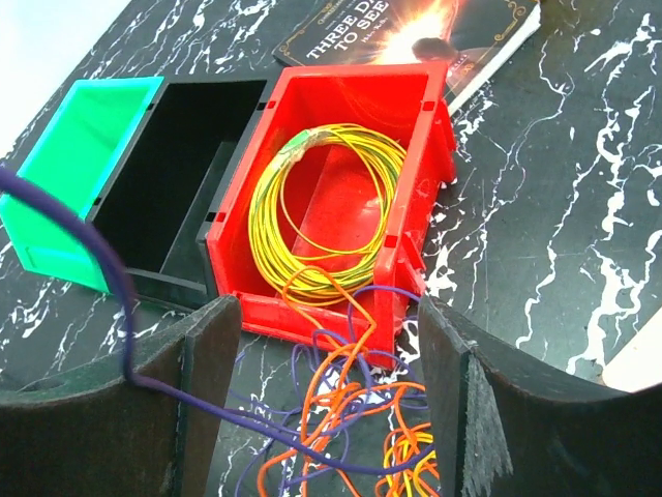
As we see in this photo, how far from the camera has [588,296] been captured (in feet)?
0.833

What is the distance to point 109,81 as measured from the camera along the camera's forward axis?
1.357 ft

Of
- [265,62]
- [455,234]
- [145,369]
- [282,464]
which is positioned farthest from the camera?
[265,62]

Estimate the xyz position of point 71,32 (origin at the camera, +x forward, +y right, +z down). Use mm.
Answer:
(640, -362, -302)

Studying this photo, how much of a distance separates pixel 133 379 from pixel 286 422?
0.761 ft

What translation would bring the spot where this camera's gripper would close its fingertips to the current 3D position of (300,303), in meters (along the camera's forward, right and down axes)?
(0.132, -0.017, 0.015)

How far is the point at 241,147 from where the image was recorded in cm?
30.4

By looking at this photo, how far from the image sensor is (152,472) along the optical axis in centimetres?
8.3

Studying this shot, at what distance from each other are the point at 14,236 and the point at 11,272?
0.106 metres

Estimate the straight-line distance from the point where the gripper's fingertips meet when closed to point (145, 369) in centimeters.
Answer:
7.3

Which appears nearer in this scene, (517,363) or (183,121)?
(517,363)

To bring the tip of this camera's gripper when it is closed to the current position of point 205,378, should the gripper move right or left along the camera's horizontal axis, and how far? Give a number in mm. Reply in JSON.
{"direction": "left", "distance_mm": 30}

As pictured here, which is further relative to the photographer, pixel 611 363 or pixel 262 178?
pixel 262 178

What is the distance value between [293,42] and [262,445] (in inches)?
14.69

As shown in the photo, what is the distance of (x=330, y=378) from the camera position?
294 mm

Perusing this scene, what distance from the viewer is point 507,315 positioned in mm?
267

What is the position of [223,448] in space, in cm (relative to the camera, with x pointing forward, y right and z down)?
(30.2, -7.2, 13.4)

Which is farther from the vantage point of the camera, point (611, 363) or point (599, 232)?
point (599, 232)

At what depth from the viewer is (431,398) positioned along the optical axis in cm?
12.4

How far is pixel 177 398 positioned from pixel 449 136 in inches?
9.48

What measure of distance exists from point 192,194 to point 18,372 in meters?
0.226

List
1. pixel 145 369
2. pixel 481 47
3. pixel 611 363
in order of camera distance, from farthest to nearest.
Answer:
1. pixel 481 47
2. pixel 611 363
3. pixel 145 369

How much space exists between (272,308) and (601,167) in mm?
231

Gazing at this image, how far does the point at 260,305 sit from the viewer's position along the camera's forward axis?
0.935ft

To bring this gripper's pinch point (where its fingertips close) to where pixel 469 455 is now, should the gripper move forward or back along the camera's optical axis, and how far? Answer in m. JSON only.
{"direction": "back", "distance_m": 0.060}

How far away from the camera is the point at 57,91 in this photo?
0.624 meters

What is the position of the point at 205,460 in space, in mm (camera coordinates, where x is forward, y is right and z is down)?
(114, -32, 54)
